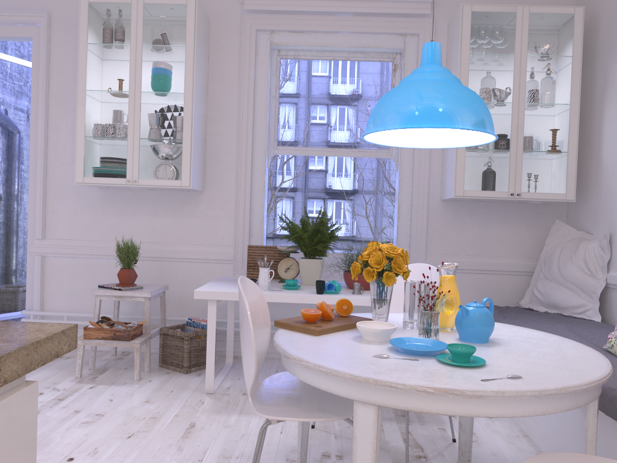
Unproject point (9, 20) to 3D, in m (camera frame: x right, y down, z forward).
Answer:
(-2.29, -1.61, 4.09)

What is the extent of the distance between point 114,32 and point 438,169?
2.51m

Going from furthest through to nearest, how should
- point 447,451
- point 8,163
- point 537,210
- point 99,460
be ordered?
point 8,163 > point 537,210 > point 447,451 > point 99,460

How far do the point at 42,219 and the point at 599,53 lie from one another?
4178 millimetres

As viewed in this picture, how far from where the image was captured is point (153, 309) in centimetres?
412

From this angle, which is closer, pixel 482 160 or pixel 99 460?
pixel 99 460

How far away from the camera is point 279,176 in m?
7.41

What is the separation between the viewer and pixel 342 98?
4.18 m

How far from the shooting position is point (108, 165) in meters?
3.70

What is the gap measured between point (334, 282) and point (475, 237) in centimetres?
142

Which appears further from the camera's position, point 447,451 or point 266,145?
point 266,145

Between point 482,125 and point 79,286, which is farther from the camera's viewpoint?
point 79,286

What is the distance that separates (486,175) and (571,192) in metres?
0.58

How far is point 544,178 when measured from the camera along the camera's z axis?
361cm

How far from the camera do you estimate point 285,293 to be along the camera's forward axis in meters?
3.09

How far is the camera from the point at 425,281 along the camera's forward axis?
7.09 feet

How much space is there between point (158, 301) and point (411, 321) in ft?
8.33

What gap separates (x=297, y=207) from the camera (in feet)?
24.3

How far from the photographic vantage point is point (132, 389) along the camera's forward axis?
125 inches

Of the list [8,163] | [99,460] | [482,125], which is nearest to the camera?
[482,125]

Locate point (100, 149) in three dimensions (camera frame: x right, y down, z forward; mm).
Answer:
(-1442, -570, 3700)

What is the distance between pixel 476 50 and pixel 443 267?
83.9 inches

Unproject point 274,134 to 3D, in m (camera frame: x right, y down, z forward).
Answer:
(-0.27, -0.76, 4.20)
